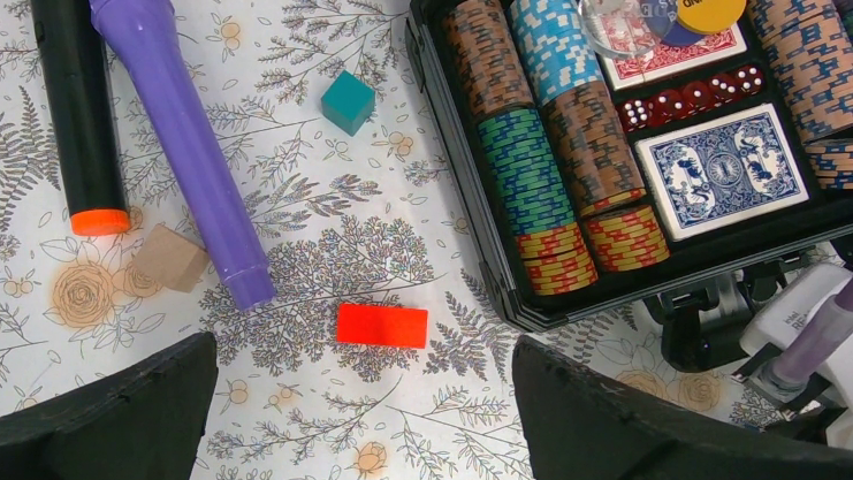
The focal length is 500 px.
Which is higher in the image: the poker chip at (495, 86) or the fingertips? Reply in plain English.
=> The poker chip at (495, 86) is higher in the image.
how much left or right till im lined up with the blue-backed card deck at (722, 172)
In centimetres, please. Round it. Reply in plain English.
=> 22 centimeters to the right.
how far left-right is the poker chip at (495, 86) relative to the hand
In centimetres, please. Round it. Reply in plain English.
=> I'd say 8 centimeters to the right.
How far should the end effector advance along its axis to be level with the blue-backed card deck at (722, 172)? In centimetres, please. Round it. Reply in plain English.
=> Close to 17 centimeters.
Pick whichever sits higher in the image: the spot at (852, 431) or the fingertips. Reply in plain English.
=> In the image, the fingertips appear higher than the spot at (852, 431).
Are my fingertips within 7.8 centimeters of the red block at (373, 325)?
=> no
